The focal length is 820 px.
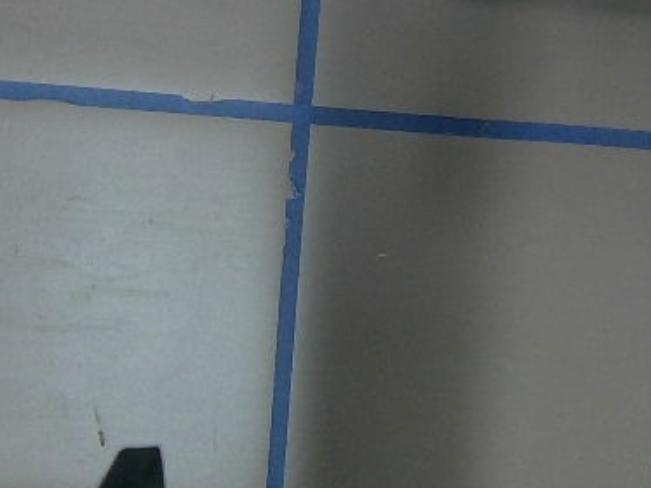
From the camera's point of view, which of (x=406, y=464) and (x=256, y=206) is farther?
(x=406, y=464)

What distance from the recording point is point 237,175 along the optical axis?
44.5cm

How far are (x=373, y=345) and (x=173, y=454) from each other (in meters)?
0.14

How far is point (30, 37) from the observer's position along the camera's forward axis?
16.96 inches

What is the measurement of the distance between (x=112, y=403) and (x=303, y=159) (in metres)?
0.18

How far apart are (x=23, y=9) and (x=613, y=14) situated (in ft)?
1.01

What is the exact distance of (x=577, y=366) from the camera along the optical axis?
0.47 metres

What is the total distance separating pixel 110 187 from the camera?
1.464 feet

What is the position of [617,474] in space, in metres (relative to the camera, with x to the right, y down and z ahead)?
(0.176, 0.140, 0.484)

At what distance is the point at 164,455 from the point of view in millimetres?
479

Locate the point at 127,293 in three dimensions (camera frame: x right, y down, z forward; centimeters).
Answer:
(-11.0, 2.8, 45.9)

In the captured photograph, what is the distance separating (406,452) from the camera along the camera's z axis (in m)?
0.48

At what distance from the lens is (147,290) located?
0.46m

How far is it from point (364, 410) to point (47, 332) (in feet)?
0.61

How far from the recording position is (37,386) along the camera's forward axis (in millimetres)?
470

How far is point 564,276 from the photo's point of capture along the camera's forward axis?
458mm

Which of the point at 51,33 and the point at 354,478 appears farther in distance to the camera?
the point at 354,478

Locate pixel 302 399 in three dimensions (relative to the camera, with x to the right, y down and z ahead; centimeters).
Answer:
(-1.4, 9.1, 47.2)

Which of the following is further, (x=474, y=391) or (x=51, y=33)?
(x=474, y=391)

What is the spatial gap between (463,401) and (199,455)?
0.16 metres

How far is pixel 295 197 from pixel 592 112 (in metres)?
0.17
